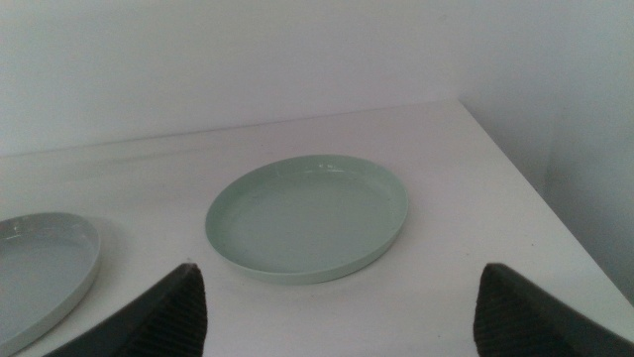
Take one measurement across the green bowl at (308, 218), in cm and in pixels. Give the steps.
Physical span ≈ 18.1 cm
Edge pixels: (205, 228), (407, 211)
Span in pixels = √((407 − 205)² + (228 − 211)²) = 203 px
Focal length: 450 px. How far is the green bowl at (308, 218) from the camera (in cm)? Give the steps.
Distance from the camera = focal length × physical span ÷ span in pixels = 450 × 18.1 ÷ 203 = 40.1 cm
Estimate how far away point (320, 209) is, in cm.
43.6
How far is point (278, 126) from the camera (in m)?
0.626
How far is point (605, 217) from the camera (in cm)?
54.1
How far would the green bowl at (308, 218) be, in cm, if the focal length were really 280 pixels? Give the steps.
Distance from the camera = focal length × physical span ÷ span in pixels = 280 × 18.1 ÷ 203 = 25.0 cm
